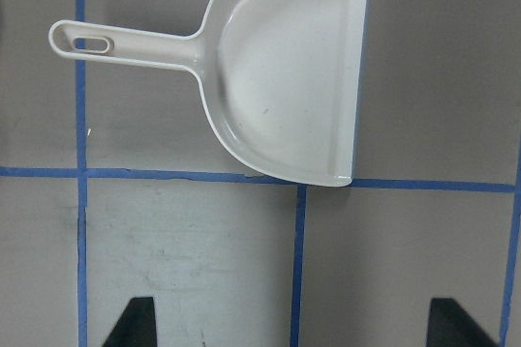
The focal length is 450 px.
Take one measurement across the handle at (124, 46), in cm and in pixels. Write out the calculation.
Actual size ≈ 3.0 cm
Edge pixels: (123, 63), (127, 29)
Apparent size = √((127 − 123)² + (63 − 29)²) = 34 px
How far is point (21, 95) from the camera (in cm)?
47.7
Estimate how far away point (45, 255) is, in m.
0.496
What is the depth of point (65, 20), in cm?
45.2
